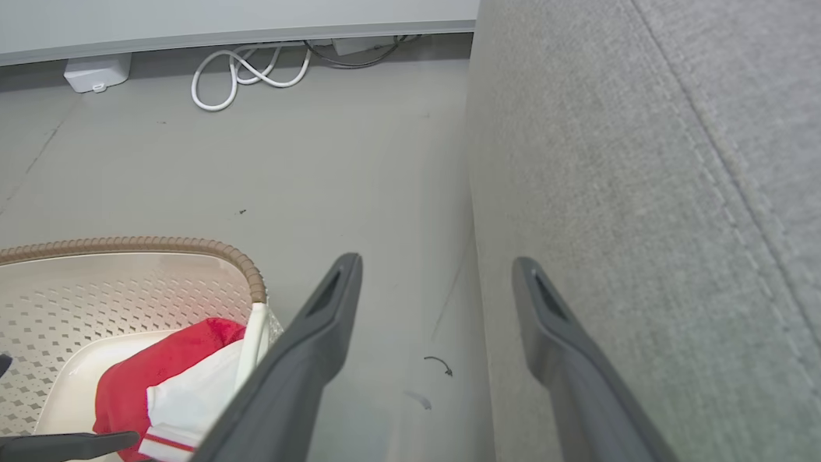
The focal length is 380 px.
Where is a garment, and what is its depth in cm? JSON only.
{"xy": [147, 383], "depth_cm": 33.0}
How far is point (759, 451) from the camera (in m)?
0.077
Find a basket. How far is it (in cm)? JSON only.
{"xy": [100, 244], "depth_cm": 28.5}
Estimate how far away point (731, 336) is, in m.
0.088
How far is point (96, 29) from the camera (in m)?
0.561
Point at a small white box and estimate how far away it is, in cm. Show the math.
Pixel: (97, 72)
Edges: (65, 77), (128, 71)
Apparent span = √((128 - 65)² + (77 - 71)²) = 63 px
Real span ≈ 9.9 cm
Distance = focal length · real span / apparent span = 380 · 9.9 / 63 = 59.7 cm
